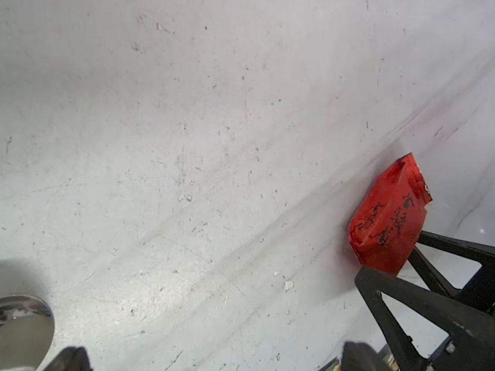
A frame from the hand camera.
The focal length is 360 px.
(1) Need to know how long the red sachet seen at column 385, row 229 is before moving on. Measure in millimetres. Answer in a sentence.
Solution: Taking its longest dimension, the red sachet seen at column 385, row 229 measures about 80 mm.
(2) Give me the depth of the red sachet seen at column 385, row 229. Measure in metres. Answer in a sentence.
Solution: The red sachet seen at column 385, row 229 sits 0.258 m from the camera.
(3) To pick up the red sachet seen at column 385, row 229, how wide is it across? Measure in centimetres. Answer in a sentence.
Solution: The span of the red sachet seen at column 385, row 229 from edge to edge is 4.7 cm.
